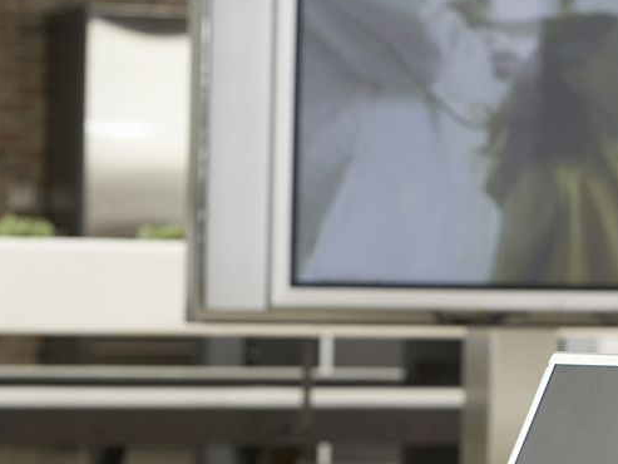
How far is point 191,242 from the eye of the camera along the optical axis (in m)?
2.70

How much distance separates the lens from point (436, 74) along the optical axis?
2.87 metres

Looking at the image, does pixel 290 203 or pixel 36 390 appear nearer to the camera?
pixel 290 203

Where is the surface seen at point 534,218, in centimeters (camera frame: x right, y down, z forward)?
(38, -2, 294)

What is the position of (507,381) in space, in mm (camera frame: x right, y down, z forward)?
(350, 265, 3049)

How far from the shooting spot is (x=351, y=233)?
281 cm

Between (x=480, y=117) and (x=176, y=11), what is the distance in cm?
586

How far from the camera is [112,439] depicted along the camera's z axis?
4.31m

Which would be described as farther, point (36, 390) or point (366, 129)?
point (36, 390)

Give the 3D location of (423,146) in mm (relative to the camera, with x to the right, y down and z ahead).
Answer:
(188, -142, 2863)

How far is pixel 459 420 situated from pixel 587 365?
10.1 ft

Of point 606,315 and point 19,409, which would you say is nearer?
point 606,315

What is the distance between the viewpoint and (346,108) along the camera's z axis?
9.19 ft

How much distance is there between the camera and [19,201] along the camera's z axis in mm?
9087

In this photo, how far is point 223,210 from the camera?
8.87ft

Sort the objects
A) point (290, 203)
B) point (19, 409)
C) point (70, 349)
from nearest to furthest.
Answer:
point (290, 203) < point (19, 409) < point (70, 349)

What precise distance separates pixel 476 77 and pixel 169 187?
18.1 ft

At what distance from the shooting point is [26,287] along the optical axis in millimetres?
4008

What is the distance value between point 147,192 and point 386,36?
5.62 m

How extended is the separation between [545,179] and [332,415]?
1.75 metres

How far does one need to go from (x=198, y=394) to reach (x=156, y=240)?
16.8 inches

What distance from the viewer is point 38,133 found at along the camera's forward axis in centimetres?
910

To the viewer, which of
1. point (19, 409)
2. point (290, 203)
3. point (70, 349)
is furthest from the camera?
point (70, 349)
